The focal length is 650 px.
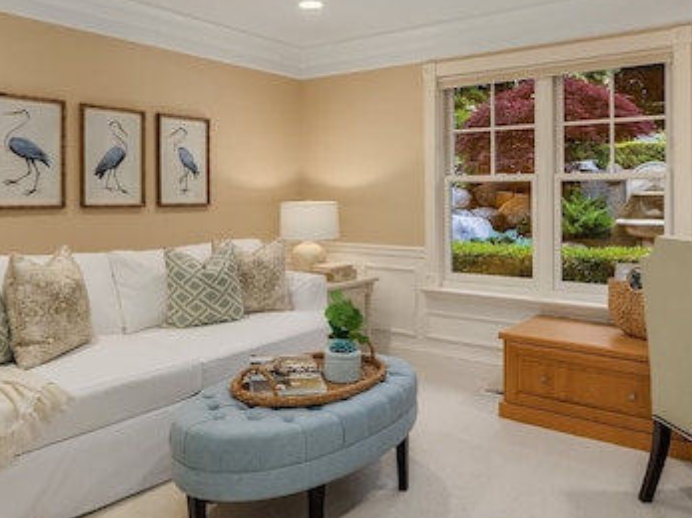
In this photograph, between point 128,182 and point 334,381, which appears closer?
point 334,381

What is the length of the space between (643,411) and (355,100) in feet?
9.55

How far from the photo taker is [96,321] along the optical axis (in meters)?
3.39

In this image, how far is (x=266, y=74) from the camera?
489 centimetres

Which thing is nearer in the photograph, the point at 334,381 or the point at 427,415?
the point at 334,381

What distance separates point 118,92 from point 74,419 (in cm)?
217

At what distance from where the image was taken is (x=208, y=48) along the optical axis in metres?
4.41

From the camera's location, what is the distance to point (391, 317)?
191 inches

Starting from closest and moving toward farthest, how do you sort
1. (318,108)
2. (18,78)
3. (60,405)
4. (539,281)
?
1. (60,405)
2. (18,78)
3. (539,281)
4. (318,108)

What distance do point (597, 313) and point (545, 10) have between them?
6.14 ft

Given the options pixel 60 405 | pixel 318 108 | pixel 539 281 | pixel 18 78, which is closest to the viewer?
pixel 60 405

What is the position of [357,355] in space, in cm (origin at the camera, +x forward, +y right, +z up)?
(267, 5, -39)

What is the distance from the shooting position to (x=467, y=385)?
4.33 meters

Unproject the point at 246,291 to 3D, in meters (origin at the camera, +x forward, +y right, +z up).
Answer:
(3.93, -0.60, -0.20)

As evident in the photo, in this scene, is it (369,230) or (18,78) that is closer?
(18,78)

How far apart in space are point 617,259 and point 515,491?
1.81 meters

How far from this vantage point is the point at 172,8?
13.0 ft

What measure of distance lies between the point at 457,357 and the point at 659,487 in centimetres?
183

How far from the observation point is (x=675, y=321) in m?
2.47

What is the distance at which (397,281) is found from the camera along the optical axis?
15.8 feet

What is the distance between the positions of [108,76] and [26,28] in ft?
1.70

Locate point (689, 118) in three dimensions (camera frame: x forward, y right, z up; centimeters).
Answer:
(353, 188, 77)

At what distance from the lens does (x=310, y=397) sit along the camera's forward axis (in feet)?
8.05
